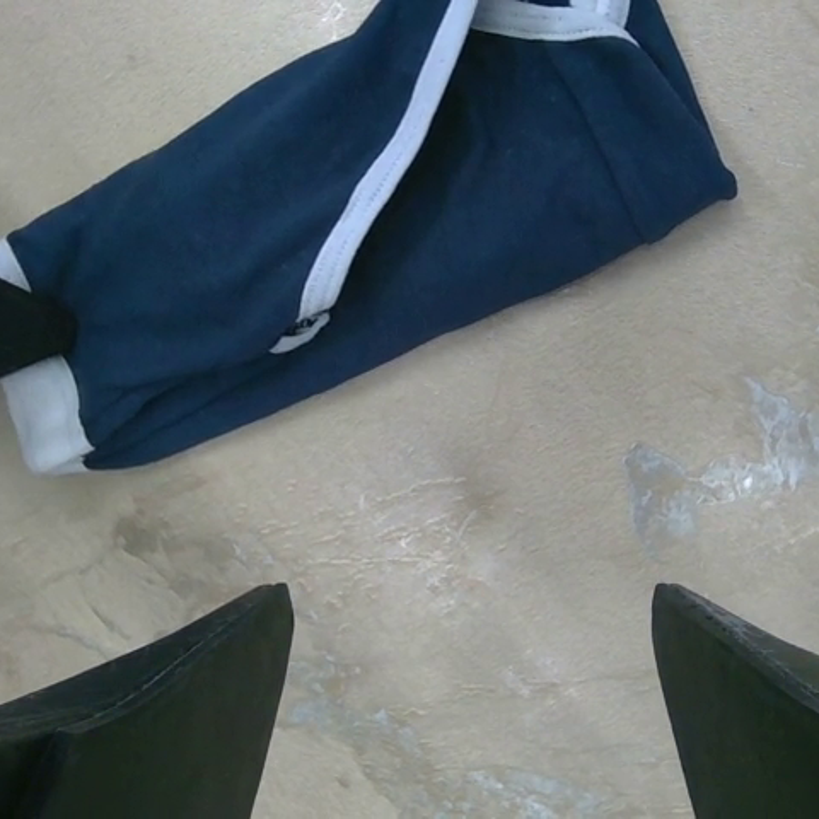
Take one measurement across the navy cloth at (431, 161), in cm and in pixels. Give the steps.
Actual size ≈ 18.4 cm
Opposite edges: (77, 318), (676, 53)
Size in the image = √((676 - 77)² + (318 - 53)²) = 655 px
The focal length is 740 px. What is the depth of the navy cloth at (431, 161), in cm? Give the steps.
Depth = focal length × actual size / size in the image = 740 × 18.4 / 655 = 20.8 cm
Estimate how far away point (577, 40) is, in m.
0.194
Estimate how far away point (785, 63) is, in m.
0.197
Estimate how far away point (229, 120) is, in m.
0.201
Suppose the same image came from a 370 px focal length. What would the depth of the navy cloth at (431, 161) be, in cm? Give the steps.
Depth = focal length × actual size / size in the image = 370 × 18.4 / 655 = 10.4 cm
